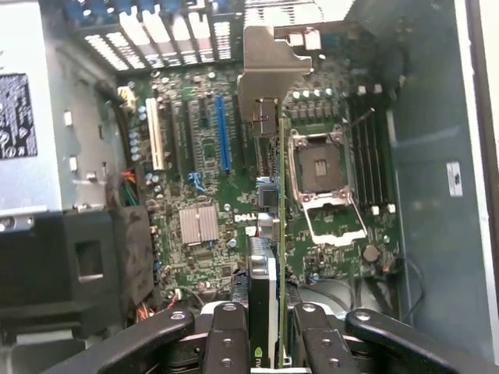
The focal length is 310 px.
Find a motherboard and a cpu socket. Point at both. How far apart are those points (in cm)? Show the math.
Motherboard: at (201, 157), depth ~ 37.8 cm
Cpu socket: at (321, 173), depth ~ 38.0 cm
Difference in the image plane ~ 14.9 cm
Depth difference = 38.0 - 37.8 = 0.2 cm
Total distance = sqrt(difference in the image plane**2 + depth difference**2) = sqrt(14.9**2 + 0.2**2) = 14.9 cm
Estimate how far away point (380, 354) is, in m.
0.093
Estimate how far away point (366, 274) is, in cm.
38.5
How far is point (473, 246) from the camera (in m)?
0.257
